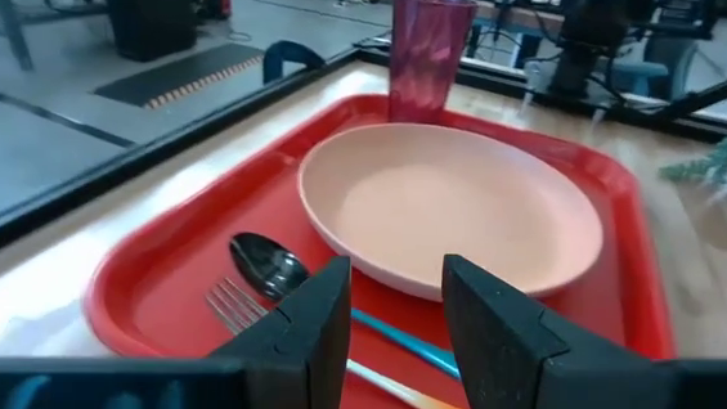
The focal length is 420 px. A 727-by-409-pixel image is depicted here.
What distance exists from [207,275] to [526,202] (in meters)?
0.291

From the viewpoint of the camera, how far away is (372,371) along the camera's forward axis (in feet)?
0.802

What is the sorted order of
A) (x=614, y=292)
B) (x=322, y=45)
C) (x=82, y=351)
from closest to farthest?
(x=82, y=351)
(x=614, y=292)
(x=322, y=45)

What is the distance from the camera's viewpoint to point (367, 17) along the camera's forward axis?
4.969m

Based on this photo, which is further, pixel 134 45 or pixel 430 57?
pixel 134 45

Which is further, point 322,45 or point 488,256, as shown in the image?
point 322,45

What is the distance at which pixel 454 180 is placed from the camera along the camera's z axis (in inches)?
16.75

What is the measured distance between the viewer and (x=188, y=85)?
107.47 inches

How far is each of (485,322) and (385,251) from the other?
0.247 meters

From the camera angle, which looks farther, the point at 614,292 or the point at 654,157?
the point at 654,157

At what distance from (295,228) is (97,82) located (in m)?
2.898

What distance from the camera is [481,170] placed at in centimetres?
43.5

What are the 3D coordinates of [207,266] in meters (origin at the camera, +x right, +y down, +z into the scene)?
(-0.112, 0.045, 0.300)

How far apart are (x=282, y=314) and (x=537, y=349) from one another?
0.041m

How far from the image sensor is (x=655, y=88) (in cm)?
171.1

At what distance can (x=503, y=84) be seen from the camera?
68.7 cm

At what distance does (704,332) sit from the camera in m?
0.299

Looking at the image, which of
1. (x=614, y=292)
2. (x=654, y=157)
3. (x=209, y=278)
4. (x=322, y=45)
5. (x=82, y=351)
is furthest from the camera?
(x=322, y=45)

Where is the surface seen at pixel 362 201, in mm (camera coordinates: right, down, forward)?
(-1, -3, 378)

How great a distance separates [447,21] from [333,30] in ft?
13.889

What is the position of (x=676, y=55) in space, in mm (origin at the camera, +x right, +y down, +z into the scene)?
(1262, -600, 1659)

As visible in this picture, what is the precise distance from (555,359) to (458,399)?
0.654 ft

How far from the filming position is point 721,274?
35.6 centimetres
